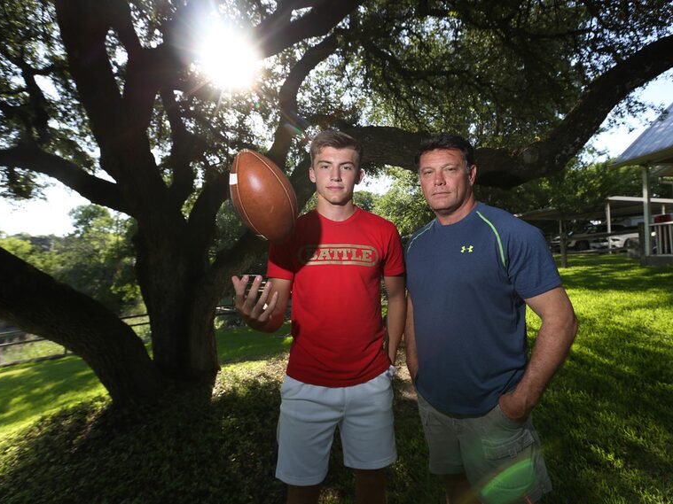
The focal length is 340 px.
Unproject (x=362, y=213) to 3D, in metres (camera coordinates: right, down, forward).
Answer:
(0.17, -0.25, 2.23)

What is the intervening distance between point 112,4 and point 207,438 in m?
5.92

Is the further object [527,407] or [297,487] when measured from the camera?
[297,487]

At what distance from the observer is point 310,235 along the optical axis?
2.10 meters

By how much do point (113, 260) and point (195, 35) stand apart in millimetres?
36178

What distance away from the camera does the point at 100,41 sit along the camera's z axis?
4.72 meters

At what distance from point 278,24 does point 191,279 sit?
4412 mm

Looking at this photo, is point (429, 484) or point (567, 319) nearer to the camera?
point (567, 319)

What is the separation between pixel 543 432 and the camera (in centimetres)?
340

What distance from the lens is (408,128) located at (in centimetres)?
939

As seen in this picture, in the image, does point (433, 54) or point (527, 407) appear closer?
point (527, 407)

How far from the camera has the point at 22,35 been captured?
6.96 meters

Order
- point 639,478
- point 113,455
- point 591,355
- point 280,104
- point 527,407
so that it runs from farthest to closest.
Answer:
1. point 280,104
2. point 591,355
3. point 113,455
4. point 639,478
5. point 527,407

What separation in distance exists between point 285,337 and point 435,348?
11.2 m

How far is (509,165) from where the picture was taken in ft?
16.2

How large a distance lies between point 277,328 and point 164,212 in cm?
467

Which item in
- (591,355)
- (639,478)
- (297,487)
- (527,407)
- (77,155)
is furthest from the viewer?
(77,155)

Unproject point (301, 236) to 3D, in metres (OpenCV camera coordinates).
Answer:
(-0.22, -0.10, 2.11)

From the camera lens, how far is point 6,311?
13.0ft

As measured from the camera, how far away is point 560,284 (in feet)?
5.56

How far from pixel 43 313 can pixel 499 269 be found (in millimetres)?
4998

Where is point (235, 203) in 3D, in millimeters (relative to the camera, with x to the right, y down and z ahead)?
(-623, -301, 2106)

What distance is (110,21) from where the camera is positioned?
15.6ft
